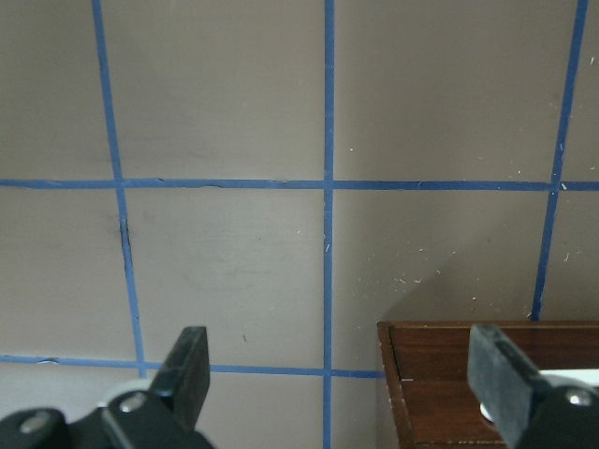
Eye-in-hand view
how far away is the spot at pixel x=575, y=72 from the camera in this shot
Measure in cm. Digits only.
43.3
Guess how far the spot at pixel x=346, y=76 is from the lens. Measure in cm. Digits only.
45.0
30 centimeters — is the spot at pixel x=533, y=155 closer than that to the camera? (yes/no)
No
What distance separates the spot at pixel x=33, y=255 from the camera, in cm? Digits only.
53.2
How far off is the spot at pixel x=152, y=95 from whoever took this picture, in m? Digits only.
0.470
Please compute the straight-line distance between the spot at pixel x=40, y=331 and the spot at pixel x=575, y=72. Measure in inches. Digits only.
27.0
